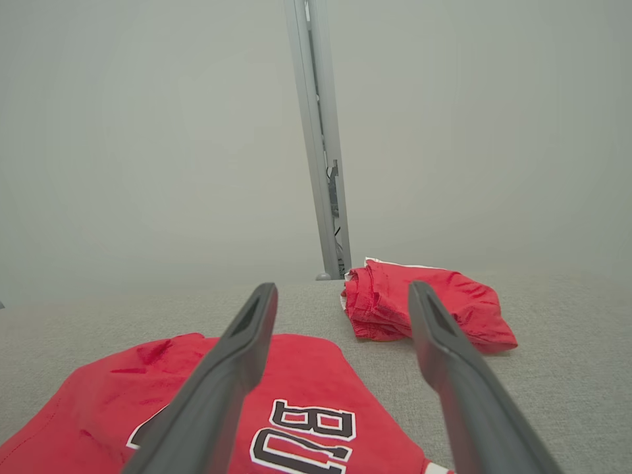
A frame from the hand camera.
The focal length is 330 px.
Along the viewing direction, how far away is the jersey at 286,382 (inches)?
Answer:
~9.9 in
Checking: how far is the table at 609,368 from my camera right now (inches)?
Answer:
~10.0 in
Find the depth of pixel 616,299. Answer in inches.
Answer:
~13.8 in
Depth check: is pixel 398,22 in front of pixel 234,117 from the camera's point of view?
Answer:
Yes
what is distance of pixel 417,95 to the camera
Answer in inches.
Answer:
~24.7 in
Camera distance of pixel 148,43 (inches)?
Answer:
~25.6 in
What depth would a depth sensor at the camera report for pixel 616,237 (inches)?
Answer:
~26.0 in
